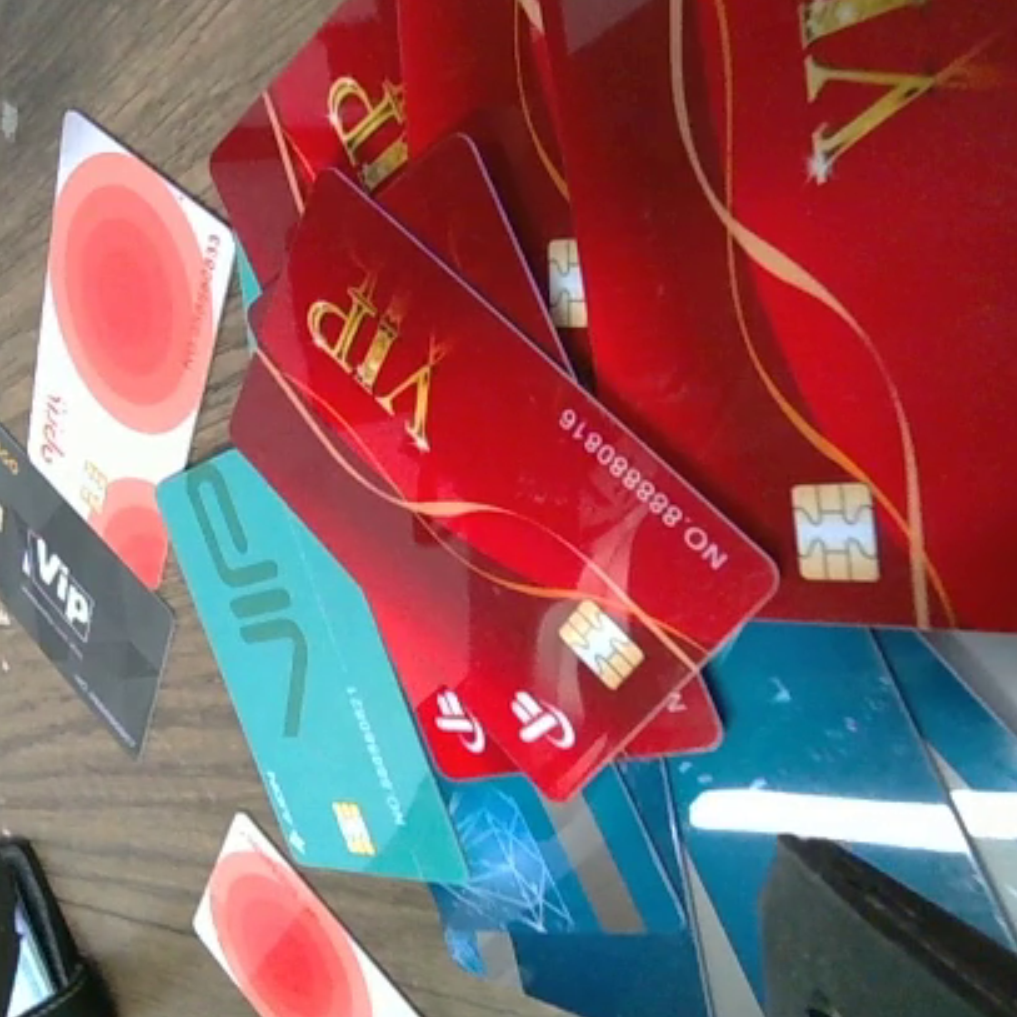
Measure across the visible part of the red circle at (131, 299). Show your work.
Actual size: about 5.3 cm
Edges: (131, 158), (131, 426)
Apparent size = 426 - 158 = 268 px
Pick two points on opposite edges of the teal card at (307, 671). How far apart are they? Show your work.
Actual size: about 8.6 cm
Edges: (223, 453), (386, 872)
Apparent size = sqrt((386 - 223)^2 + (872 - 453)^2) = 450 px
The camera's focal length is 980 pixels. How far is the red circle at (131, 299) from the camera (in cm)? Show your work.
Distance from the camera = focal length * actual size / apparent size = 980 * 5.3 / 268 = 19.4 cm
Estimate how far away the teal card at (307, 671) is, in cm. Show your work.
Distance from the camera = focal length * actual size / apparent size = 980 * 8.6 / 450 = 18.7 cm
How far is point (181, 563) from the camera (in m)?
0.20
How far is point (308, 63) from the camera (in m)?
0.14
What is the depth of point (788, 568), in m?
0.11
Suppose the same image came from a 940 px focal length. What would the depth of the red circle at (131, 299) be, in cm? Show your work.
Distance from the camera = focal length * actual size / apparent size = 940 * 5.3 / 268 = 18.6 cm
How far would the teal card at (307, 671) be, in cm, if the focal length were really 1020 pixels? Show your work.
Distance from the camera = focal length * actual size / apparent size = 1020 * 8.6 / 450 = 19.5 cm
